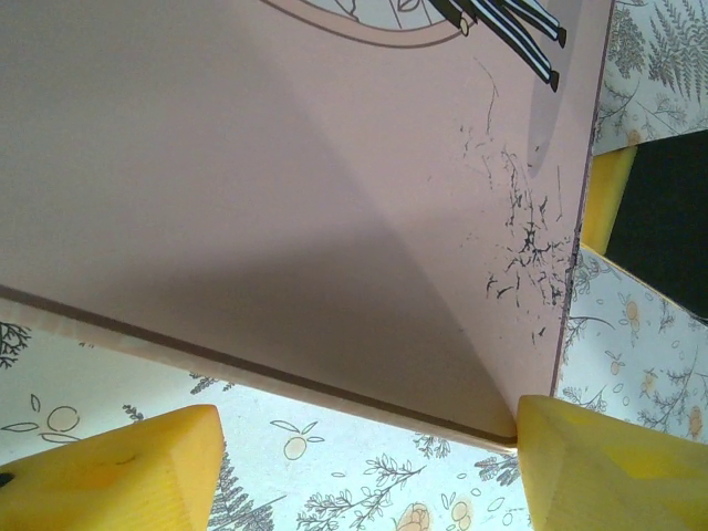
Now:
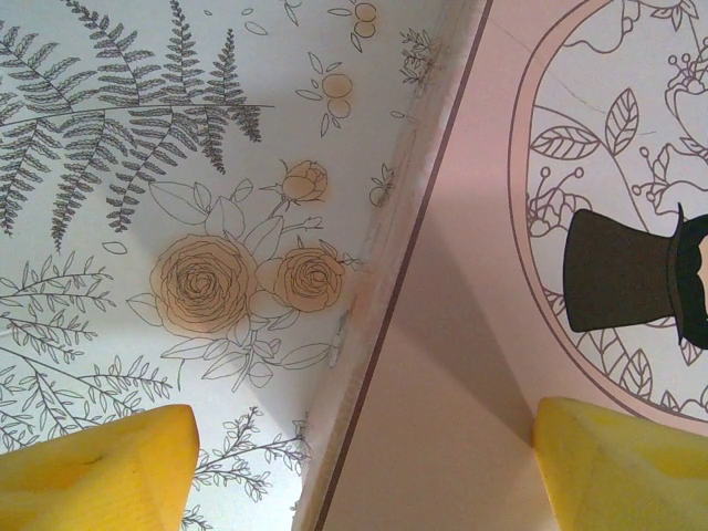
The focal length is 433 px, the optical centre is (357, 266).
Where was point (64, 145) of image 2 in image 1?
out of view
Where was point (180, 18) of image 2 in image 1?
out of view
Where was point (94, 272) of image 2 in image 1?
out of view
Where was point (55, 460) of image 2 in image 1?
on the gripper
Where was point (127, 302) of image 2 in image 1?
out of view
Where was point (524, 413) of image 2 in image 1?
moved
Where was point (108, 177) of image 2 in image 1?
out of view
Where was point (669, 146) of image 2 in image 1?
out of view
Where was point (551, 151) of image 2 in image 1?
out of view
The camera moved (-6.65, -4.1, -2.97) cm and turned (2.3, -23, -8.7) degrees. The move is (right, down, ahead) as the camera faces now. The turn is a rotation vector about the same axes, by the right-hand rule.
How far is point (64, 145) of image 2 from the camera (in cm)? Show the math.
Same point in image 1: out of view, so can't triangulate
Estimated depth: about 16.5 cm
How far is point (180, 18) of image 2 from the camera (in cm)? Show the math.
Same point in image 1: out of view, so can't triangulate
Estimated depth: about 17.6 cm
